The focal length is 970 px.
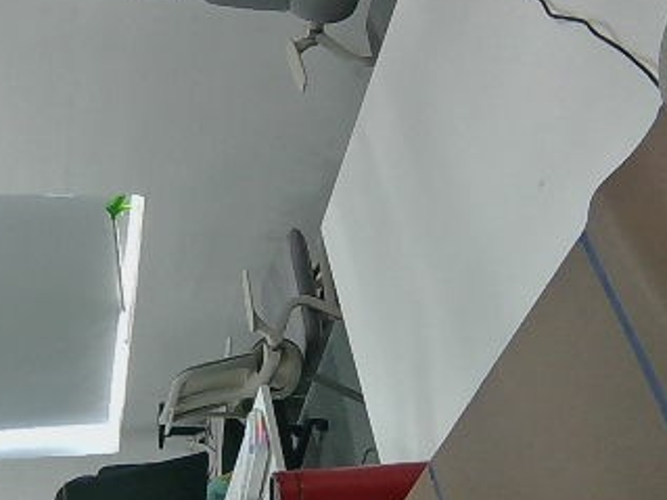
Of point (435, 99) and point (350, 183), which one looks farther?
point (350, 183)

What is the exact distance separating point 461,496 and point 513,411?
157 millimetres

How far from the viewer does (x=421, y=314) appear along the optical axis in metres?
1.377

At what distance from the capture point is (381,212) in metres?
1.520

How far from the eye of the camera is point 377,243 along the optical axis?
1540 mm

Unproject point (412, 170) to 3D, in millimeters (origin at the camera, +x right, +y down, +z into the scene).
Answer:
(113, -114, 1401)

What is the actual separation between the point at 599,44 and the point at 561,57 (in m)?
0.065

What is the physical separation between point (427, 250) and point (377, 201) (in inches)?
8.28

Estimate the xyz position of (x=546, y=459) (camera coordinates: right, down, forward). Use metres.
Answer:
(0.186, 0.184, 0.855)

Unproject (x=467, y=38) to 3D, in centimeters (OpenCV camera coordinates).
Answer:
(16.6, -26.4, 123.2)

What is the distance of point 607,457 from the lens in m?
0.770

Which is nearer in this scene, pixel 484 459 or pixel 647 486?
pixel 647 486

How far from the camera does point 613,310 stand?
0.763 meters

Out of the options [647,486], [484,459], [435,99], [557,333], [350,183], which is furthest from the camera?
[350,183]

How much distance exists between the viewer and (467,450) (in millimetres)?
1002

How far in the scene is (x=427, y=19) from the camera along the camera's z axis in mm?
1351

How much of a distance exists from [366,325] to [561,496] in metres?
0.767

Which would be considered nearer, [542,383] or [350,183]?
[542,383]

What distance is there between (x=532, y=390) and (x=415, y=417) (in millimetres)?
532

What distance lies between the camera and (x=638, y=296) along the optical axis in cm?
73.0

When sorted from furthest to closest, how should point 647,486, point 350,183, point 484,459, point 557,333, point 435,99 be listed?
1. point 350,183
2. point 435,99
3. point 484,459
4. point 557,333
5. point 647,486

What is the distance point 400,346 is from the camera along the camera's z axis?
1.445 meters

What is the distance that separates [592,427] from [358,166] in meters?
0.899
